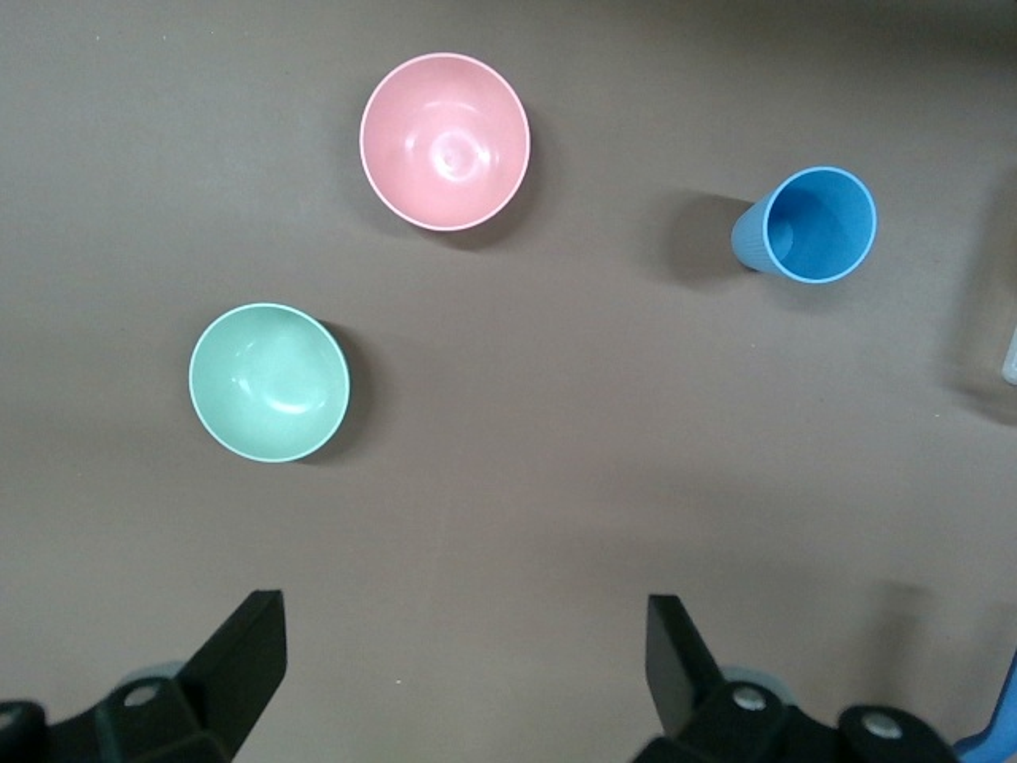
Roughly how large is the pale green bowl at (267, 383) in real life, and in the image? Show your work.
Physical size ≈ 13.2 cm
Edges: (189, 383), (350, 383)
Apparent size = 350 − 189 = 161 px
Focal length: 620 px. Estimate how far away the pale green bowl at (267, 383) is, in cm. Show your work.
Depth = focal length × physical size ÷ apparent size = 620 × 13.2 ÷ 161 = 50.8 cm
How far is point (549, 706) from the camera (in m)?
0.603
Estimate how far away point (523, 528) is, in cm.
57.9
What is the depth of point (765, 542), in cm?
57.9
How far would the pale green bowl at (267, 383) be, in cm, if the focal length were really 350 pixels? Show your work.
Depth = focal length × physical size ÷ apparent size = 350 × 13.2 ÷ 161 = 28.7 cm
